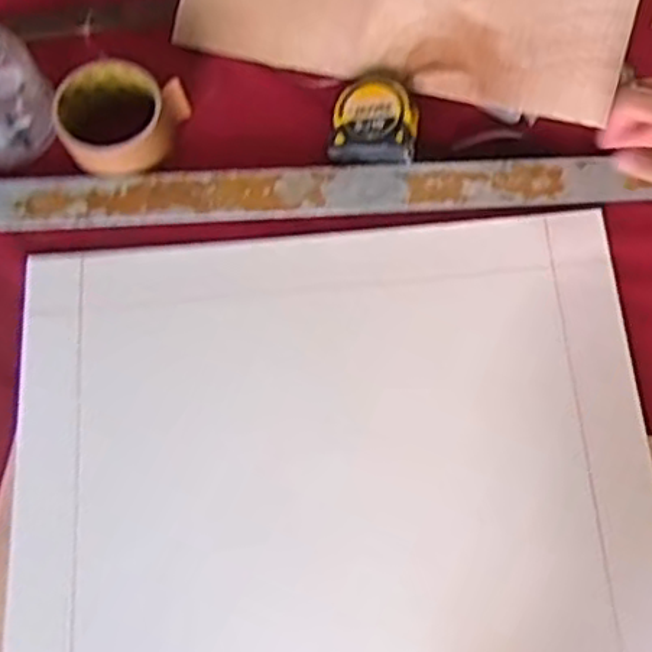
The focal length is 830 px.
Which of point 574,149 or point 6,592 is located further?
point 574,149

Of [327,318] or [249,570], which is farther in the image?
[327,318]

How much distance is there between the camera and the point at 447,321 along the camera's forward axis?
65.0 cm

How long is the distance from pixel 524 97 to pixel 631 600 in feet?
1.270

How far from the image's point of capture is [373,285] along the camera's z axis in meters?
0.662

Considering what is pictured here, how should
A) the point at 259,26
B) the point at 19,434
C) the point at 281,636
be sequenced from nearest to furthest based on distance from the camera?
the point at 281,636
the point at 19,434
the point at 259,26

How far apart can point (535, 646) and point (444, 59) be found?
0.449 metres

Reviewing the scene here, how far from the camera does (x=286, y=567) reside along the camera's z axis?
60.6 cm

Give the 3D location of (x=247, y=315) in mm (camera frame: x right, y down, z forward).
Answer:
(-61, -8, 671)

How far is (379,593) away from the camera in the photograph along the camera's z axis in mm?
596

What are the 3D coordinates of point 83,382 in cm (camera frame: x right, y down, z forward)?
(-18.3, 4.3, 65.5)

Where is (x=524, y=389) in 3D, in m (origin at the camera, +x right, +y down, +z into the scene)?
(0.152, 0.049, 0.628)

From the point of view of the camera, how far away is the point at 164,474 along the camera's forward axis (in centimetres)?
63.5

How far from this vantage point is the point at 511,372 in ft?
2.079

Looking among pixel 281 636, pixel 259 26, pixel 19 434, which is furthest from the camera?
pixel 259 26

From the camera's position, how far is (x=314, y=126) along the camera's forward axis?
0.701 metres

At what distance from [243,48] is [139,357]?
0.908 ft

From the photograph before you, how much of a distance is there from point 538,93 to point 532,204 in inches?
3.43

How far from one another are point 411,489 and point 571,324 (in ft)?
0.581

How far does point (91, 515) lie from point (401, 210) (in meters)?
0.327

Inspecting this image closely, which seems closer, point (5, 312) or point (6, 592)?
point (6, 592)

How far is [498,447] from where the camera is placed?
0.625 m

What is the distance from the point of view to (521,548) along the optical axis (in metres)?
0.597
